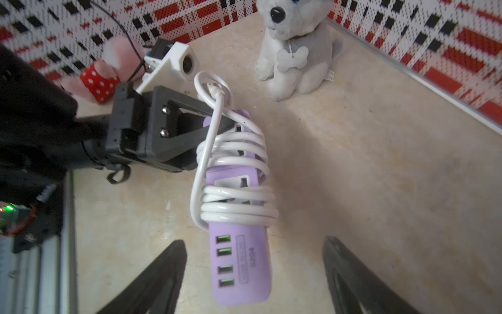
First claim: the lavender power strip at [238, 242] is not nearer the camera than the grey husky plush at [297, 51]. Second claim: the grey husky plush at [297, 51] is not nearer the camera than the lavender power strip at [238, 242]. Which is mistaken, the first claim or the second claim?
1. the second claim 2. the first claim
2. the first claim
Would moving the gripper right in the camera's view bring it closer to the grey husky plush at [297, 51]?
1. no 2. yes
2. yes
